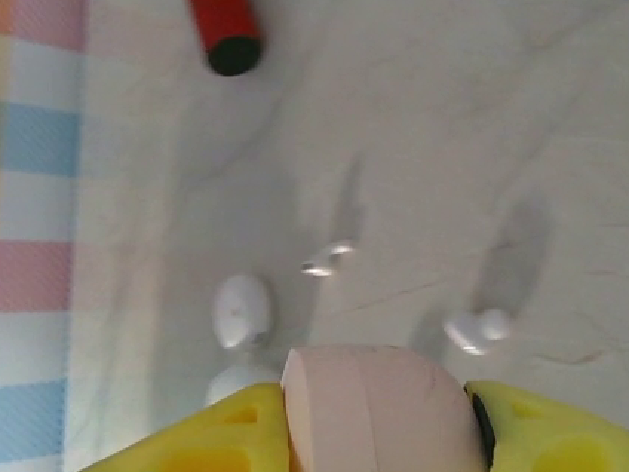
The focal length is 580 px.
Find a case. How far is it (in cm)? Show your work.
Location: (379, 443)
Endpoints: (294, 449), (481, 449)
Span in the image = 481 - 294 = 187 px
Real span ~ 2.3 cm
Distance = focal length * real span / span in the image = 580 * 2.3 / 187 = 7.1 cm
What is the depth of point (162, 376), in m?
0.481
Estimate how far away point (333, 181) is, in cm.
33.2
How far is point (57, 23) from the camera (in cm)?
78.7
